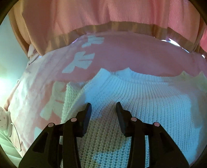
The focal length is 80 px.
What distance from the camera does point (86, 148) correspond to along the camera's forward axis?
7.8 centimetres

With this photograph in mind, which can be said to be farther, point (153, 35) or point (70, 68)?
point (153, 35)

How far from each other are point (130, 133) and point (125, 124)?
0.011 meters

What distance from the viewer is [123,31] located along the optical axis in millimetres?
315

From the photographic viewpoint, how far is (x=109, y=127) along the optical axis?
0.325 ft

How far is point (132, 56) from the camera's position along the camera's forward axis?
0.737ft

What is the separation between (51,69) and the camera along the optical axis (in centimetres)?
24.8

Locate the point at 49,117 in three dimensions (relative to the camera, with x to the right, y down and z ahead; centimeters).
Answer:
(-13.1, 8.1, 15.1)

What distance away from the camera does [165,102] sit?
0.108 meters

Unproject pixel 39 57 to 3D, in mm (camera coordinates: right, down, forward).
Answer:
(-380, -163, 340)

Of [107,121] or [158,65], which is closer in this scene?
[107,121]

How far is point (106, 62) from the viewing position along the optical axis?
0.733 feet

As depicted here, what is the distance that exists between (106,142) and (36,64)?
45.7cm

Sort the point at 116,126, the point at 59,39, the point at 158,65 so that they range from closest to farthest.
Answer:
the point at 116,126
the point at 158,65
the point at 59,39

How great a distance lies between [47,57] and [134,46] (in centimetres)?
40.5

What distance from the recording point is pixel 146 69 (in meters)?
0.191

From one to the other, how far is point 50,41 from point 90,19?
0.221 metres
